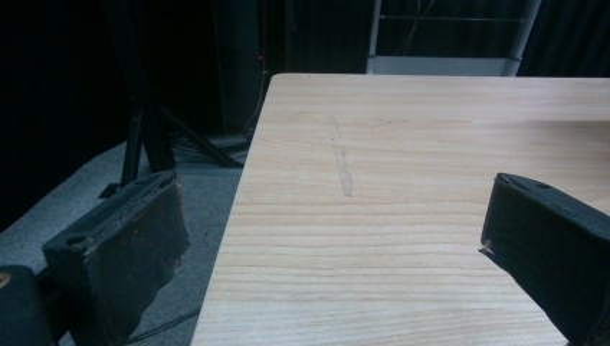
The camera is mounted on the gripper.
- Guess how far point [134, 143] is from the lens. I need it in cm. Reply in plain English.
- Point [134, 143] sits about 89.2 centimetres away.
